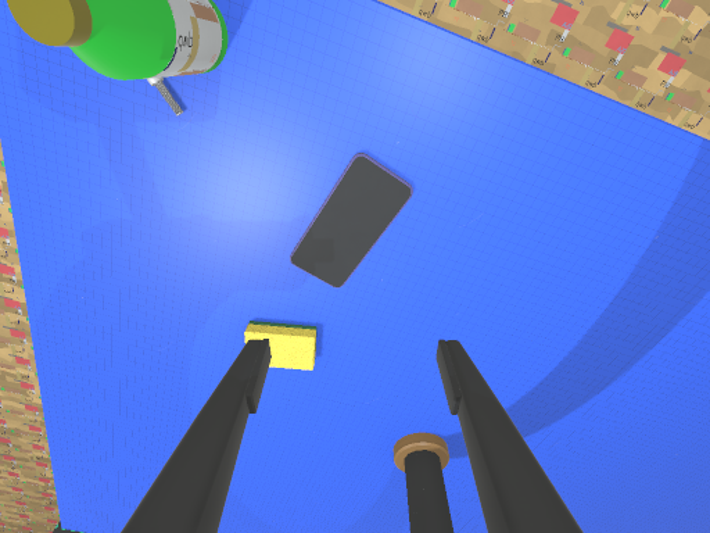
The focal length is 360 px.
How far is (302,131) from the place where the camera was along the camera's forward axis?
35.0 centimetres

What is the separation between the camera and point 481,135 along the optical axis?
13.70 inches

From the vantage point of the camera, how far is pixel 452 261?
41.9 centimetres

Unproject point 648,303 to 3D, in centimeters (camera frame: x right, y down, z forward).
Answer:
(36.1, 4.5, 44.1)

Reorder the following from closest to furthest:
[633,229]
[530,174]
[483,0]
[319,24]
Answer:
[319,24]
[530,174]
[633,229]
[483,0]

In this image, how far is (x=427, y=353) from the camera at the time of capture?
1.611 feet

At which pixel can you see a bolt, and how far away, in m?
(165,95), 0.329 m

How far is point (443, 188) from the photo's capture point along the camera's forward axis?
1.230 ft

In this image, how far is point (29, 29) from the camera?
0.564 feet

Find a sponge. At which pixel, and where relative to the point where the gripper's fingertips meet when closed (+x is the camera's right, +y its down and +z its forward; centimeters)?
(286, 343), offset (-8.7, 7.0, 33.2)

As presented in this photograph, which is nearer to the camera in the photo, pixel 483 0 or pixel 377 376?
pixel 377 376

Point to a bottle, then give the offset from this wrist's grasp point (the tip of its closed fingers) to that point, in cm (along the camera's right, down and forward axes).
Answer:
(131, 34), offset (-12.5, -15.8, 7.7)

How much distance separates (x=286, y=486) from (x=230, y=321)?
15.32 inches

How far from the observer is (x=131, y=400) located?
0.556m

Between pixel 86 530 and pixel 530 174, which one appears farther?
pixel 86 530

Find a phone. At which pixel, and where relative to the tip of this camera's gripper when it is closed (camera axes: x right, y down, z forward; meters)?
(351, 221), offset (-0.003, -0.077, 0.264)

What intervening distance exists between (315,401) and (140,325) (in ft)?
0.880

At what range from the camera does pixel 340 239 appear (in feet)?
1.308

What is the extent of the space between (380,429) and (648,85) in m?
1.189

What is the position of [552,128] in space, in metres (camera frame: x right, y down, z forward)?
(0.189, -0.132, 0.343)

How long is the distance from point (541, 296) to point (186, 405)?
1.763ft
